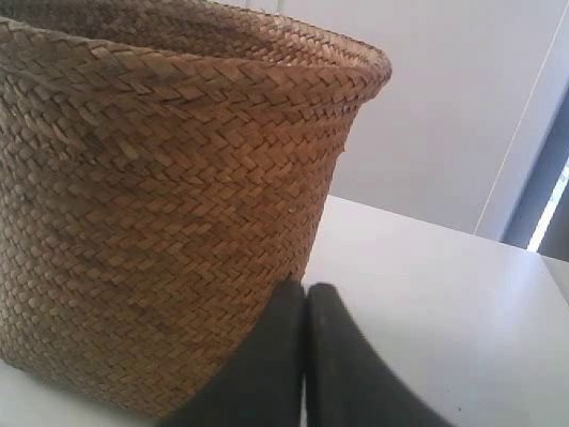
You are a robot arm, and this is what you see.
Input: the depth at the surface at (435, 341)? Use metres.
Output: 0.492 m
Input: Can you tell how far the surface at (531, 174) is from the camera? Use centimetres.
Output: 98.5 cm
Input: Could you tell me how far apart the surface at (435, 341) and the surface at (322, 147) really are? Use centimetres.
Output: 28.3 cm
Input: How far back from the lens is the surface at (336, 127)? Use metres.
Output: 0.284 m
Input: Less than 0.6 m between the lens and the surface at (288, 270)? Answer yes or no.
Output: yes
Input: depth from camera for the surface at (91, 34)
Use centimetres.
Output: 41.1 cm
